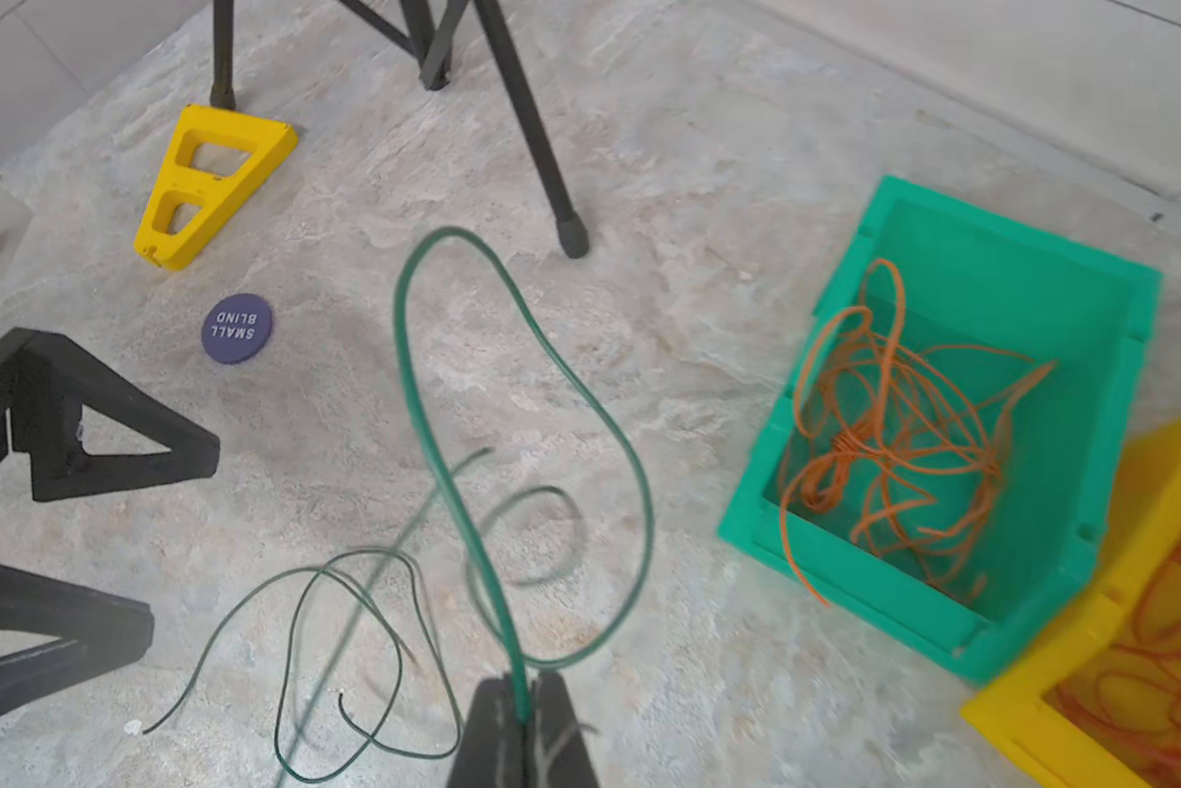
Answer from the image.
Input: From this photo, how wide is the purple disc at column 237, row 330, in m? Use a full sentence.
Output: Measured across, the purple disc at column 237, row 330 comes to 0.051 metres.
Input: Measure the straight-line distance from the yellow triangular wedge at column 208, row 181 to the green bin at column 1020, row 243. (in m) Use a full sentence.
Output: The 3D distance between the yellow triangular wedge at column 208, row 181 and the green bin at column 1020, row 243 comes to 0.505 metres.
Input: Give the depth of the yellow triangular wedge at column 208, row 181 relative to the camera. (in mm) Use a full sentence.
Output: Measured from the camera, the yellow triangular wedge at column 208, row 181 is 483 millimetres away.
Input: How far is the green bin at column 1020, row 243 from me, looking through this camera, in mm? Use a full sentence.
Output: In this image, the depth of the green bin at column 1020, row 243 is roughly 304 millimetres.
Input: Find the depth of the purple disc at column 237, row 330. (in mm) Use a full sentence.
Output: The camera is separated from the purple disc at column 237, row 330 by 438 millimetres.
